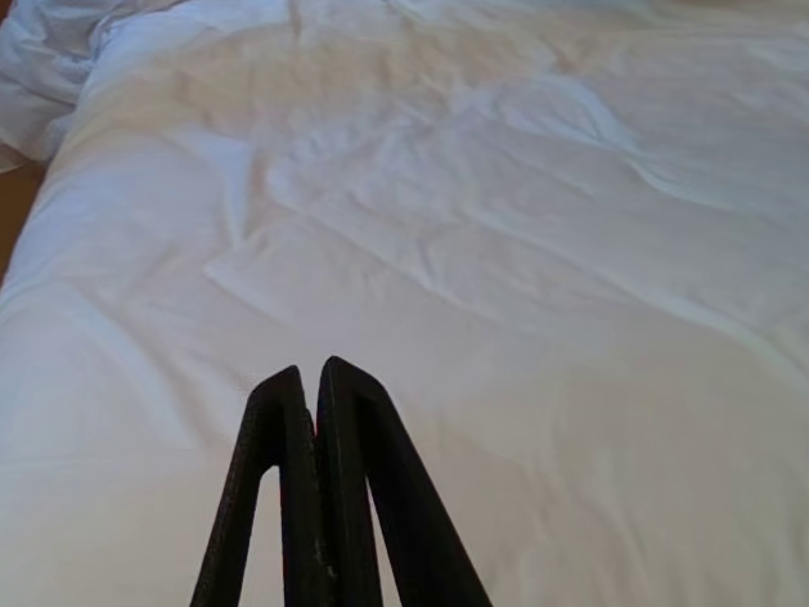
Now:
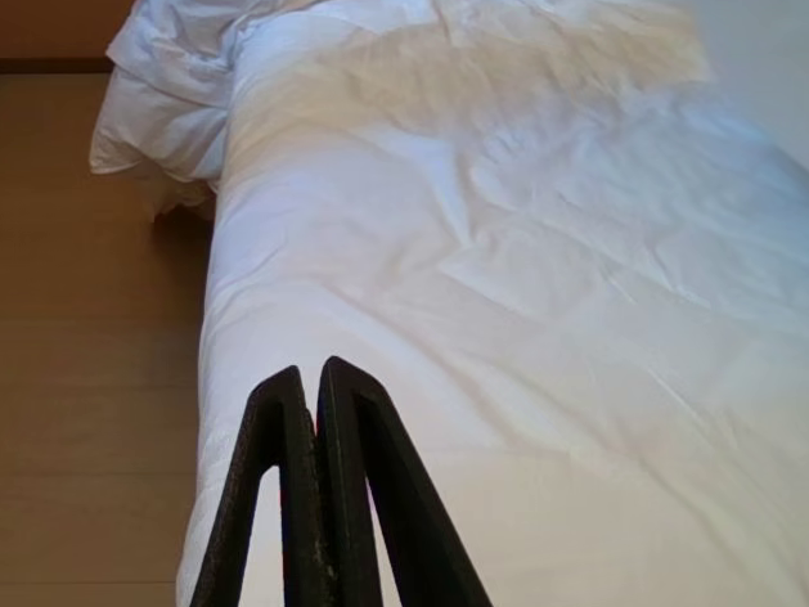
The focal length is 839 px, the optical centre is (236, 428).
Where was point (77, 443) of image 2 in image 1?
out of view
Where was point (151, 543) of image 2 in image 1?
hidden
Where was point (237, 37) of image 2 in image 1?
[101, 39]
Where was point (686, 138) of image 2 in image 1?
[497, 136]
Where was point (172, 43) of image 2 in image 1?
[43, 45]
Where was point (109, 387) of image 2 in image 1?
hidden
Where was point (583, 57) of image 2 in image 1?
[424, 55]
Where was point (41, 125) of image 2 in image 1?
out of view
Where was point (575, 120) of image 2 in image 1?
[392, 119]
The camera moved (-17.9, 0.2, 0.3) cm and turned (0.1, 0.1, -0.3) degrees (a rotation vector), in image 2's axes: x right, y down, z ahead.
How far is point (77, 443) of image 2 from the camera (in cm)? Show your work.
Match in image 1: out of view, so can't triangulate
Depth by eye ≈ 132.7 cm
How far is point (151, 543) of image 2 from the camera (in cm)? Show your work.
Match in image 1: hidden, so can't triangulate
Depth by eye ≈ 118.3 cm
